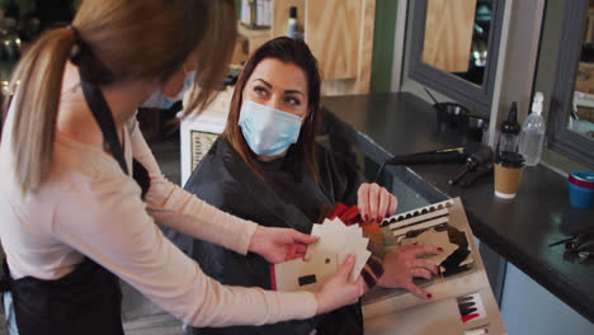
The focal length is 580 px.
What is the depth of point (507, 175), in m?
1.65
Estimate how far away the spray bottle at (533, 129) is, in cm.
188.6
